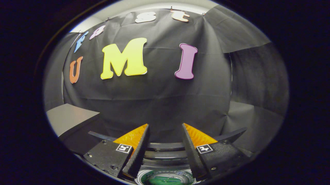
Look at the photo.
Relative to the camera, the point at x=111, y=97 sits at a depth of 0.486 m.
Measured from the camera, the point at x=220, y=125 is 0.495 m away.
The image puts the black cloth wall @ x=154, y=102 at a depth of 0.537 m.
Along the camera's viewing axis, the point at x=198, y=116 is 0.568 m out.
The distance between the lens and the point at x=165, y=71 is 0.495 m.
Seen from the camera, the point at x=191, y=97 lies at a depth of 0.553 m.
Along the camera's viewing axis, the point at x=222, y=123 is 0.488 m out.
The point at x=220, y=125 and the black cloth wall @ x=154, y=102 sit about 0.533 m from each other.
